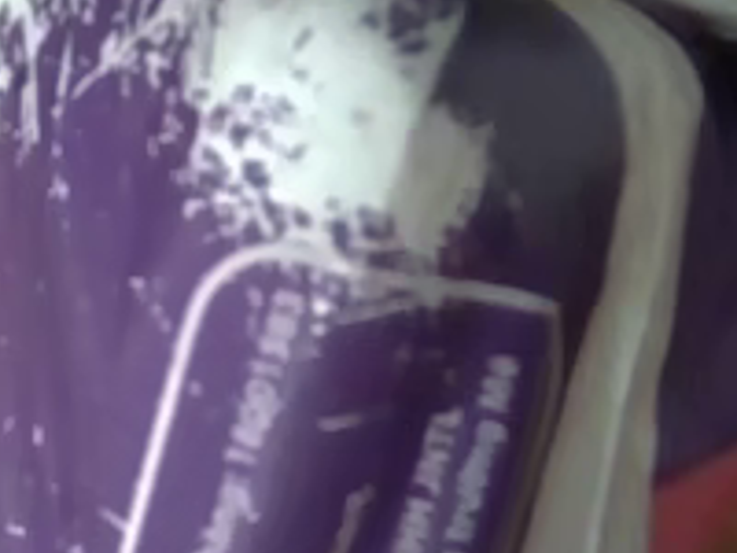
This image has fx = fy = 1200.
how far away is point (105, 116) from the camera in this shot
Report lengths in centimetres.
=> 6.1 centimeters
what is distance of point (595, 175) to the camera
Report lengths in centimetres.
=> 5.9 centimeters
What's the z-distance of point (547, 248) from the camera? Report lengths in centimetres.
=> 5.7 centimeters
